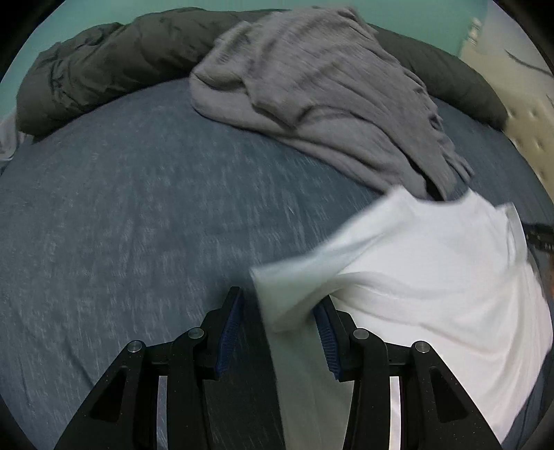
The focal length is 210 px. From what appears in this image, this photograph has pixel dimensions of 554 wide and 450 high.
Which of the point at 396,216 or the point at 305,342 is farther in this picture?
the point at 396,216

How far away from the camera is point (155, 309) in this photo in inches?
4.95

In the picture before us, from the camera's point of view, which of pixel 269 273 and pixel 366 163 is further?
pixel 366 163

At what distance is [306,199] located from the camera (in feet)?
0.59

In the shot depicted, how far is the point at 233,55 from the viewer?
0.643 feet

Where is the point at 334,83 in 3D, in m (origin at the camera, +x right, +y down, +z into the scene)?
(0.065, -0.174, 0.190)

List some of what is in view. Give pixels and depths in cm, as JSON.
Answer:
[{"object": "white shirt", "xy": [433, 277], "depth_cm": 14.9}]

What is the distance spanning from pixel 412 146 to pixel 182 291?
0.29m

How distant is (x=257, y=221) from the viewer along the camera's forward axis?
0.546ft

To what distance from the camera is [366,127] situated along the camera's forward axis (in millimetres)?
201

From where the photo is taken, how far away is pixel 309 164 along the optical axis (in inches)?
8.05

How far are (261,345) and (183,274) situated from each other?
0.07 meters

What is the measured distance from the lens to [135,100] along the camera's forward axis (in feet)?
0.90

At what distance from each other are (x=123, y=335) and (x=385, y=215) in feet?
0.76

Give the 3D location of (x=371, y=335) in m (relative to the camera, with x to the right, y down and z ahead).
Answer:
(0.039, 0.041, 0.076)

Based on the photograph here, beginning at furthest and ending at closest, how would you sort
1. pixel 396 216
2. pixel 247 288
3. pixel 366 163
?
pixel 366 163 > pixel 396 216 > pixel 247 288

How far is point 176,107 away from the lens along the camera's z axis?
0.26m

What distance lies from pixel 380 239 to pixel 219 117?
0.22 m
